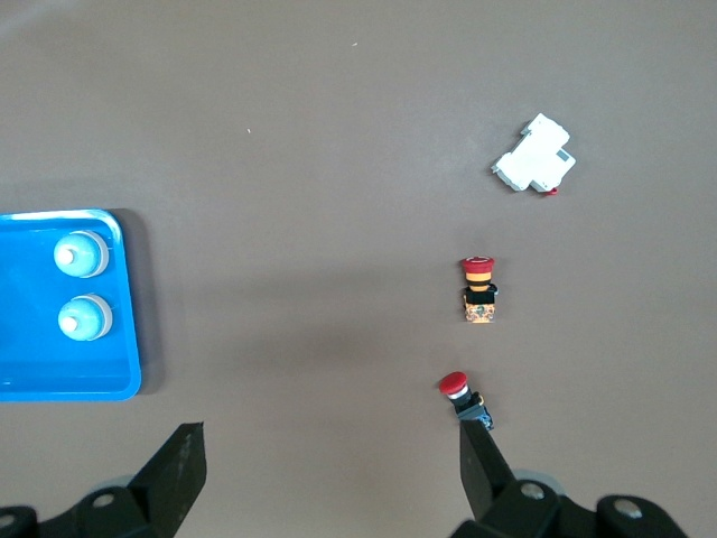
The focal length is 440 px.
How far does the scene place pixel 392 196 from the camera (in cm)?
53.9

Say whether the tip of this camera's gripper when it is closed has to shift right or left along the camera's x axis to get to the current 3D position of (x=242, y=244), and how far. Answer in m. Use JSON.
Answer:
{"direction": "left", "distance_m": 0.145}

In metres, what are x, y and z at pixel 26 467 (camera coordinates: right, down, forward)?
(-0.517, 0.305, 0.665)

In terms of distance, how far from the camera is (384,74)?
1.700 feet

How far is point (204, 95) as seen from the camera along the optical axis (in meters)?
0.547

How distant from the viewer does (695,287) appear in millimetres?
514

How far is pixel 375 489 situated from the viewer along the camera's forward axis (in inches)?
23.72

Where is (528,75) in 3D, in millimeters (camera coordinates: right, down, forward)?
(194, -227, 500)

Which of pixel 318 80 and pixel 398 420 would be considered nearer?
pixel 318 80

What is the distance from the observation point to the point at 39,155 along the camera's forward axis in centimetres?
58.4

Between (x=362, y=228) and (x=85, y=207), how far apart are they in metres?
0.382

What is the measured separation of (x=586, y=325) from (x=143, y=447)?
639 millimetres

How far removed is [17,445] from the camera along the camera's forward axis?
0.660 m

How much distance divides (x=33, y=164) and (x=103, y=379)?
313mm

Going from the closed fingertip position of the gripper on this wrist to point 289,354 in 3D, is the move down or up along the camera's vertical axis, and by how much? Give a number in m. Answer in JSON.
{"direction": "down", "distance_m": 0.054}

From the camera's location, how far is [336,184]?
545 mm

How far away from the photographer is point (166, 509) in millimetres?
119

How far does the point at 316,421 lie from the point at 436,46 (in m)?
0.504

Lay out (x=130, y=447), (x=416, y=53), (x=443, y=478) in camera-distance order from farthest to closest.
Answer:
(x=130, y=447)
(x=443, y=478)
(x=416, y=53)

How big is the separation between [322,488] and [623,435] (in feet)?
1.339

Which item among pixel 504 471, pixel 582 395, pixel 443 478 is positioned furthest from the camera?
pixel 443 478

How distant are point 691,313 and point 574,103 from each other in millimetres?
289

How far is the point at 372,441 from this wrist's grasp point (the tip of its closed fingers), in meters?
0.463

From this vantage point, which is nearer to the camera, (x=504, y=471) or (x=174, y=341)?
(x=504, y=471)

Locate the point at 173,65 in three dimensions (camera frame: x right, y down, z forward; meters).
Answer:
(-0.238, -0.260, 0.545)

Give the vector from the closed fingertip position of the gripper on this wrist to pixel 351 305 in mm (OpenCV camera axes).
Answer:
(-2, -15, 402)
